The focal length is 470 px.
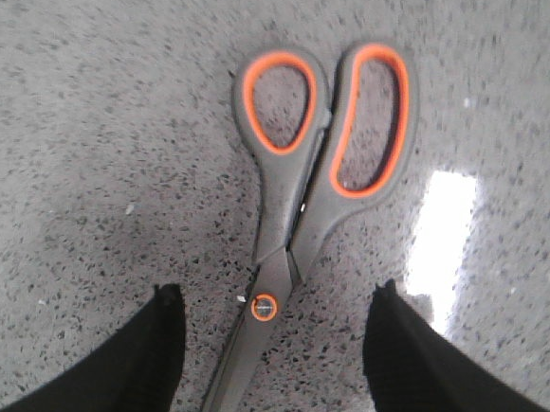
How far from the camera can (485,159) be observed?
0.193 metres

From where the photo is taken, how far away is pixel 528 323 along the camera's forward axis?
0.621 feet

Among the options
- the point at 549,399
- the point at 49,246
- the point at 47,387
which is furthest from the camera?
the point at 49,246

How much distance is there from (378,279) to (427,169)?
0.166 feet

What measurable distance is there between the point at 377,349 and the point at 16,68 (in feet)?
0.660

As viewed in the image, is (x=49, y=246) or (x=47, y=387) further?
(x=49, y=246)

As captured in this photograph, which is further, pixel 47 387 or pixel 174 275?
pixel 174 275

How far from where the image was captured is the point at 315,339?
0.648 ft

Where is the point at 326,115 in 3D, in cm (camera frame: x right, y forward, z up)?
(2.1, 19.2, 3.8)

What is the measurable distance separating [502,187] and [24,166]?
206mm

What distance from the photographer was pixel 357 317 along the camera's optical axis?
0.196m

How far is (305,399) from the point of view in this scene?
0.646ft

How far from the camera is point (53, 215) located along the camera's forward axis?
209mm

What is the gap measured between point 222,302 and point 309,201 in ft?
0.189

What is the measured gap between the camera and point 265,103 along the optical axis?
20.3 cm

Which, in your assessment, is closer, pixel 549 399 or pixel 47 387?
pixel 47 387

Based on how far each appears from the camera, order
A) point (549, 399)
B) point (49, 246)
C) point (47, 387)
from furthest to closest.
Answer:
point (49, 246), point (549, 399), point (47, 387)

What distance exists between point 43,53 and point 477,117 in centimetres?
19.4

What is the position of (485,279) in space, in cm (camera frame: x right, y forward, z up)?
(8.5, 19.2, -3.0)

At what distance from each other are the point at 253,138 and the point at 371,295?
0.269ft

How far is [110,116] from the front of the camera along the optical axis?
0.685ft

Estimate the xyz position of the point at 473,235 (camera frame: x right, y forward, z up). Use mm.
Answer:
(81, 193, -12)

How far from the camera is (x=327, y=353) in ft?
0.645
